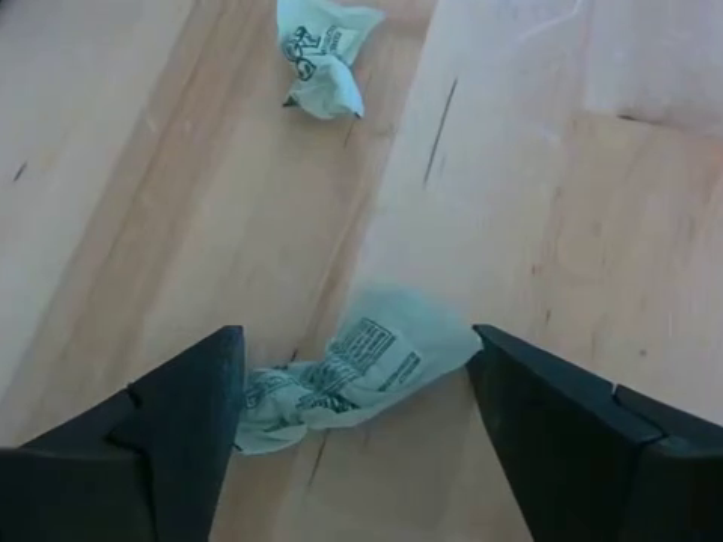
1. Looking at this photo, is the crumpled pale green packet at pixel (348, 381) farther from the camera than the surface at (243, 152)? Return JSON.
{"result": false}
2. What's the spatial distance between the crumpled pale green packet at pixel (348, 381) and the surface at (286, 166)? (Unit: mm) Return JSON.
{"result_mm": 60}
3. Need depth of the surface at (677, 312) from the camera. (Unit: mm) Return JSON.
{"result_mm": 116}
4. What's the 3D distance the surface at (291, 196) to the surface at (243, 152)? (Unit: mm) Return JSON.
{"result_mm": 19}
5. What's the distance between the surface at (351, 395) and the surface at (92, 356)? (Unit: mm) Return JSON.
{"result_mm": 61}
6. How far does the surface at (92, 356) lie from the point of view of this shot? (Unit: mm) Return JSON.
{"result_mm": 109}
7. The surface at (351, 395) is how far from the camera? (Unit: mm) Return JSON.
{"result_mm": 101}
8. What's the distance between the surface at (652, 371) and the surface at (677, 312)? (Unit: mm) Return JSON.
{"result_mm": 16}
